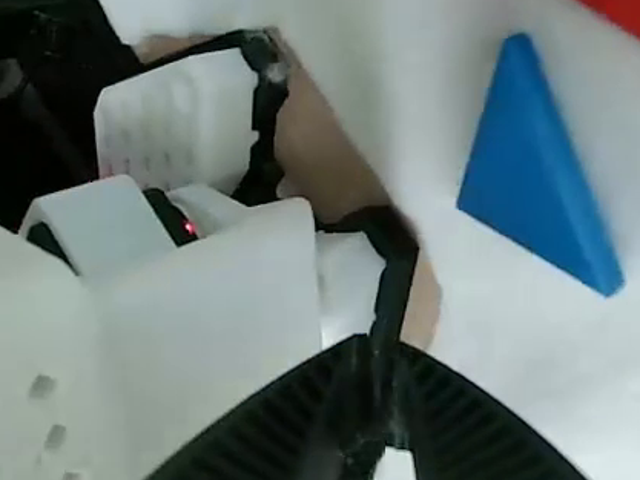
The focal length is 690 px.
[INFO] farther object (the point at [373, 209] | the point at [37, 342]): The point at [373, 209]
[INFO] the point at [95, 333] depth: 14.0 cm
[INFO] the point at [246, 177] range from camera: 19.2 cm
